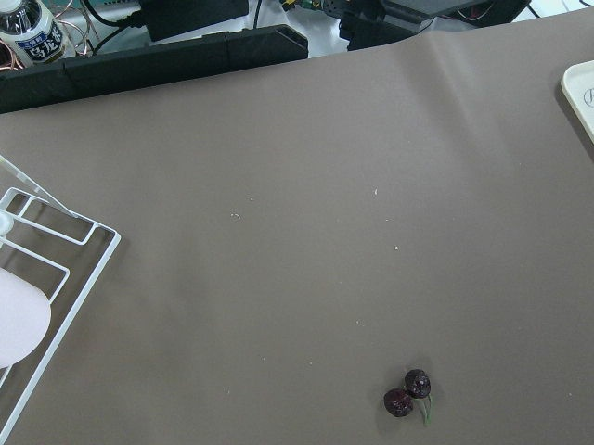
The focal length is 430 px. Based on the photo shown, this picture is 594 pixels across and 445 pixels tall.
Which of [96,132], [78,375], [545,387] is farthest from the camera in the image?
[96,132]

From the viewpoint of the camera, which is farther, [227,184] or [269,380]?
[227,184]

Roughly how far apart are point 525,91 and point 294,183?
343 millimetres

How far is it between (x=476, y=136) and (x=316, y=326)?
315 mm

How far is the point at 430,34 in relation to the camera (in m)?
0.593

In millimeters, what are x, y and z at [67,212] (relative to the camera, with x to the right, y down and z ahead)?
(-245, -13, 459)

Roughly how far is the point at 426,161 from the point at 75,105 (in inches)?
16.82

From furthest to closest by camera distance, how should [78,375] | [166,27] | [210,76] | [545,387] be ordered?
[166,27]
[210,76]
[545,387]
[78,375]

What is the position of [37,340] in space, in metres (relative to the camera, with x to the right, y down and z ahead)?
(-0.207, 0.092, 0.343)

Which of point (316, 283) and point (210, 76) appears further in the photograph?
point (210, 76)

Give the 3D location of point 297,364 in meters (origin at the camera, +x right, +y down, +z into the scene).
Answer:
(0.000, 0.142, 0.439)

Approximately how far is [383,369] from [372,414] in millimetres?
45

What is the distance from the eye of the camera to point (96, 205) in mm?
475

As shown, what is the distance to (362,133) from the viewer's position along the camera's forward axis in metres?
0.534

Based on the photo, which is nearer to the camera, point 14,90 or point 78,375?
point 78,375

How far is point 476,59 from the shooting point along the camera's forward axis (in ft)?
1.924

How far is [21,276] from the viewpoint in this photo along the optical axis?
0.444m

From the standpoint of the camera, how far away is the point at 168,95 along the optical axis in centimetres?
52.8

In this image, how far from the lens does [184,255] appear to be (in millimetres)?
465

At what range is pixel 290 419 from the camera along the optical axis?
0.422 m

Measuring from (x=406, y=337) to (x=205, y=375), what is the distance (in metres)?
0.210

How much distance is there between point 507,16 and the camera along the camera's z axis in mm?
716

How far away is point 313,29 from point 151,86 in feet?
0.968
